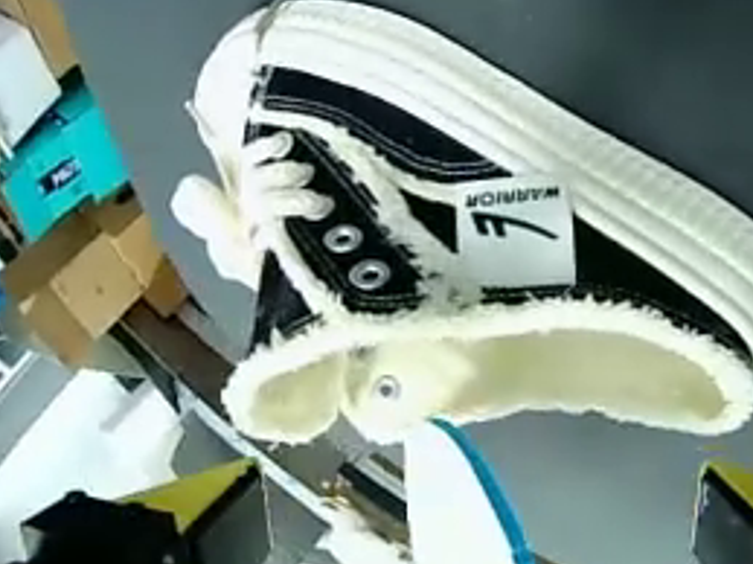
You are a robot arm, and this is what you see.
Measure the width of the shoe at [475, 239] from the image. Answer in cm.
13.0
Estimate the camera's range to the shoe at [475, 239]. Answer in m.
0.177
